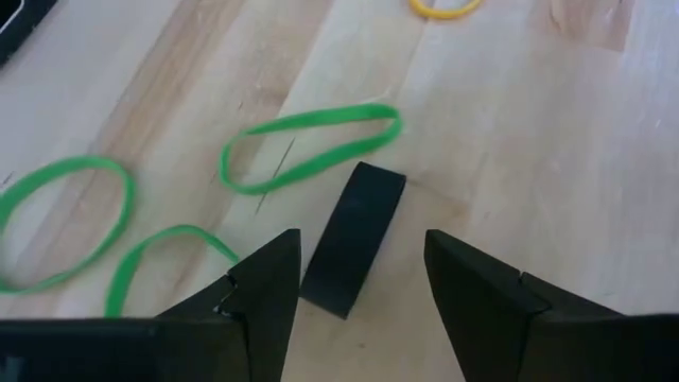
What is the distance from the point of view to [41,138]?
155 mm

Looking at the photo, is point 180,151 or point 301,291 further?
point 180,151

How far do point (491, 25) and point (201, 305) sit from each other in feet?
0.56

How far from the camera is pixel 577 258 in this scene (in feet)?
0.41

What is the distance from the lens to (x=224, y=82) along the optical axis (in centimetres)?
15.9

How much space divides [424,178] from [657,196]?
0.09 meters

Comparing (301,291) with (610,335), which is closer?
(610,335)

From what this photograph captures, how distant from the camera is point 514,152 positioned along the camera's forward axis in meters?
0.14

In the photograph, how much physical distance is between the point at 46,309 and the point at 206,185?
0.07m

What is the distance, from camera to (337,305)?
114mm

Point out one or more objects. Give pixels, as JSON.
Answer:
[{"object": "flat black rubber band", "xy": [352, 239]}]

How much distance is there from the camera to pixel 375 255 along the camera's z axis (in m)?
0.12

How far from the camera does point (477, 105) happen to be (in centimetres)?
14.8

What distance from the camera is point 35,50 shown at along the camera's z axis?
17.1 cm

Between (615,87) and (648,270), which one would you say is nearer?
(648,270)

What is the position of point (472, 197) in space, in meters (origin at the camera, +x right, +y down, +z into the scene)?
(0.053, 0.003, 0.136)

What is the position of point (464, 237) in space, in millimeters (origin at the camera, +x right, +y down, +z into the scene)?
(48, 18, 131)

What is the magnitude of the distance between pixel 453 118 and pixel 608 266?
8.0 cm
